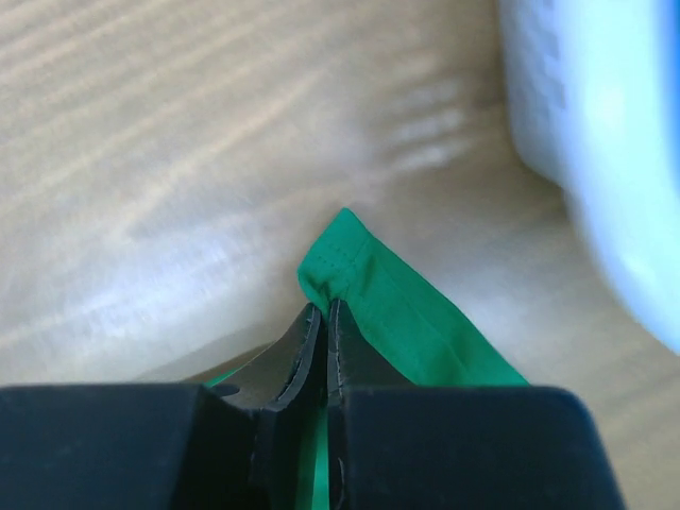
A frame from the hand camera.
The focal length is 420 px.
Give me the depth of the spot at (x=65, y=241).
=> 151 millimetres
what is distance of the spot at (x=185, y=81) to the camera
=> 147 millimetres
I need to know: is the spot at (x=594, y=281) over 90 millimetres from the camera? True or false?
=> True
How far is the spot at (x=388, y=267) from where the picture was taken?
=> 155 millimetres
